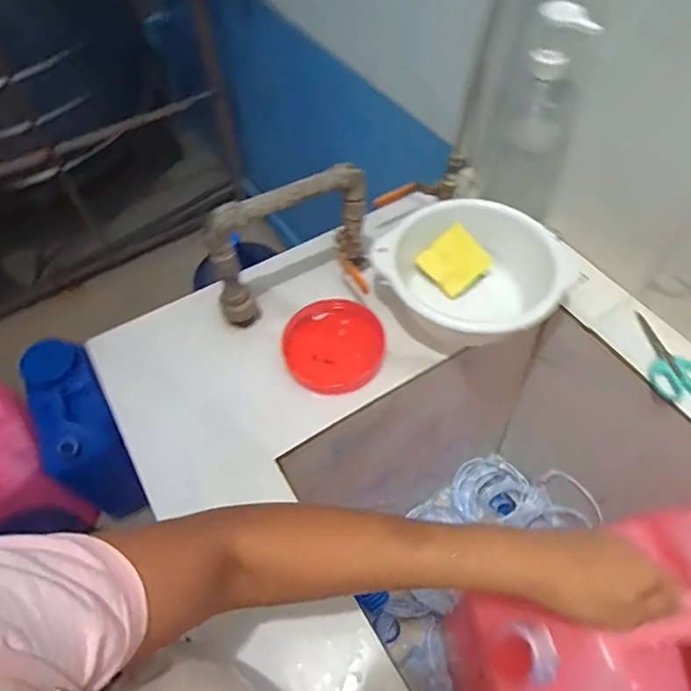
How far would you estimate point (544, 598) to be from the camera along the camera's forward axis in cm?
33.9

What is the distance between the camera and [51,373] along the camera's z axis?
110.5 cm

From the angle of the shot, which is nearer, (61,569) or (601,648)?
(61,569)

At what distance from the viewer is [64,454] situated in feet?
3.481

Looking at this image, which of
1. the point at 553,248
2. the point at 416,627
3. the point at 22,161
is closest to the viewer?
the point at 553,248

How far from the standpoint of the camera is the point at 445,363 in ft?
2.043

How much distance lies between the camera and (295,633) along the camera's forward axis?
0.457 m

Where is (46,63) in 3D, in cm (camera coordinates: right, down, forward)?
(-76.5, -72.0, 130.9)

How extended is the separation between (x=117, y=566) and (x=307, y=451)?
33.3 centimetres

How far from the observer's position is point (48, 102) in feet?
4.583

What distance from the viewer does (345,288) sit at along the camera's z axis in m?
0.704

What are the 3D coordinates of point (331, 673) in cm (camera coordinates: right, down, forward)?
(-1.3, 28.6, 44.7)

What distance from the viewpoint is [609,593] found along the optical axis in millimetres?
335

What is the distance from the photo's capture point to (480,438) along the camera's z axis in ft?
2.957

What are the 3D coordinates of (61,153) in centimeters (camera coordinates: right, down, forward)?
(-79.4, -53.9, 143.4)

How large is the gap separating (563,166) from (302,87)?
50.36 inches

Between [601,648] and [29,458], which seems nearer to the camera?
[601,648]

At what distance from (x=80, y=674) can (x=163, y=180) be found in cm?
184.8

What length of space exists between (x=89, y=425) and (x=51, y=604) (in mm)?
930

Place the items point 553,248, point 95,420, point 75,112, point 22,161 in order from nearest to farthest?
point 553,248 → point 95,420 → point 22,161 → point 75,112

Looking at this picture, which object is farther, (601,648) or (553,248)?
(553,248)

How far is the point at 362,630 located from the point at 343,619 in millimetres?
19

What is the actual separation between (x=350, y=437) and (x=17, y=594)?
1.441ft
